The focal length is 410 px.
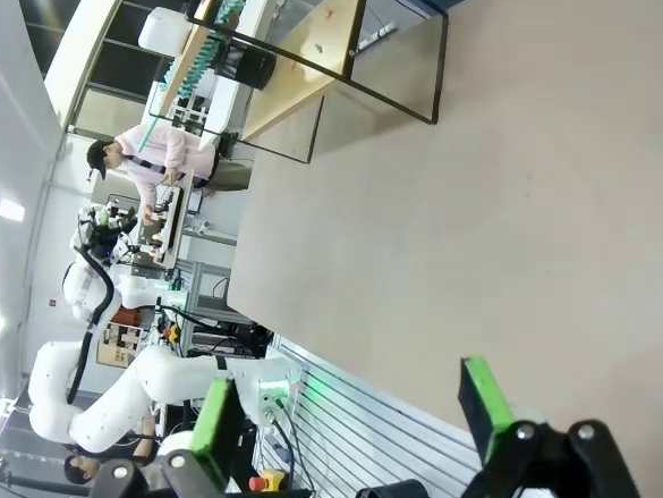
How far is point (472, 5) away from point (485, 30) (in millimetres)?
71

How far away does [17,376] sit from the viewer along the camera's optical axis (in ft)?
14.563

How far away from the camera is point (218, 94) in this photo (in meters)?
2.156

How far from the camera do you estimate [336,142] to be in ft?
2.616

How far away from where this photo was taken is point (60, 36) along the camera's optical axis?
4396mm

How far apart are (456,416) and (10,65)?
401.4cm

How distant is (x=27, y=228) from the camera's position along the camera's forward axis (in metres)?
4.282

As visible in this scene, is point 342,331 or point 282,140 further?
point 282,140

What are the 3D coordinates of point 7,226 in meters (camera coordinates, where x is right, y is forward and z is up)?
(-3.618, 3.528, 0.258)

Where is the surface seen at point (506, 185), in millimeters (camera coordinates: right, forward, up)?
(195, 425, 71)

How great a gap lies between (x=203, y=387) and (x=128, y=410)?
8.21 inches

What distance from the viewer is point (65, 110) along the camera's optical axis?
15.324ft

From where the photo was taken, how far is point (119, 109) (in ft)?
17.635

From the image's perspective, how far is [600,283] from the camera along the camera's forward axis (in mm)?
309

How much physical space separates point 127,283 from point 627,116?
239.8 centimetres

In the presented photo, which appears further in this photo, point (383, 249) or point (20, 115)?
point (20, 115)

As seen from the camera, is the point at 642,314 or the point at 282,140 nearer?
the point at 642,314

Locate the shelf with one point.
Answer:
(315, 73)
